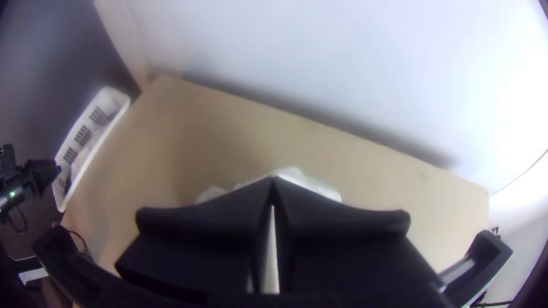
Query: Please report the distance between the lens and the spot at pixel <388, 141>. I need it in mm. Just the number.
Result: 543
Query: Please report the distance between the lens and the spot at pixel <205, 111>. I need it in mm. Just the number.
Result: 516
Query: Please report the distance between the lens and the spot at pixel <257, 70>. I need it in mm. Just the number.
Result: 580
